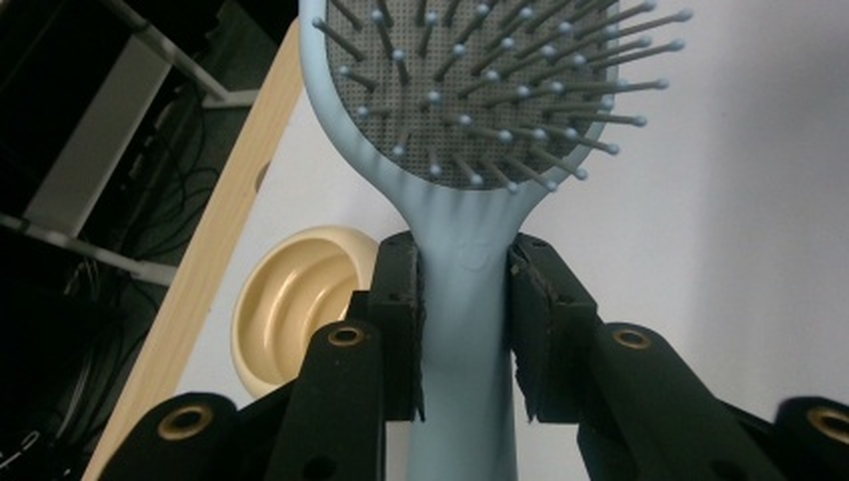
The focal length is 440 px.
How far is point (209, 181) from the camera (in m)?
1.640
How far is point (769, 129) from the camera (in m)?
0.261
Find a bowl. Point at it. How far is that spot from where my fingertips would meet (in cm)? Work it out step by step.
Where the fingertips would meet: pixel (461, 269), depth ≈ 11.4 cm
Bowl: pixel (301, 301), depth ≈ 27.6 cm
Ahead = object depth − fingertip depth = 27.6 − 11.4 = 16.2 cm
Right of the fingertips ≈ -8.8 cm
Down from the fingertips ≈ 3.1 cm
Total distance = √(ahead² + right² + down²) = √(16.2² + (-8.8)² + 3.1²) = 18.7 cm
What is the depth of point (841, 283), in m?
0.219
